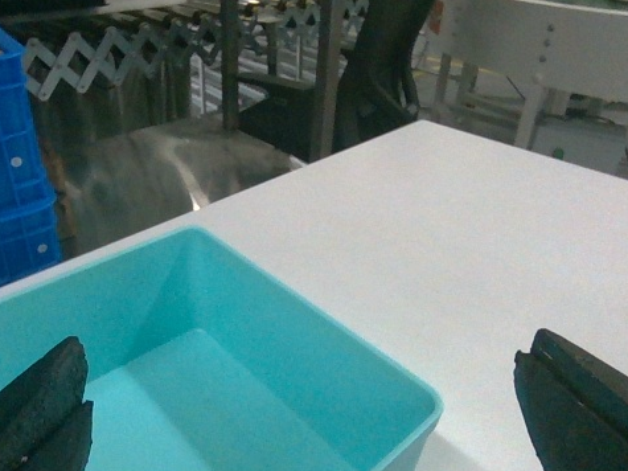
What's the spacing between the jaw tips and the blue box at [245, 412]? [mm] No need to be exact. Return JSON.
Answer:
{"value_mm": 311}
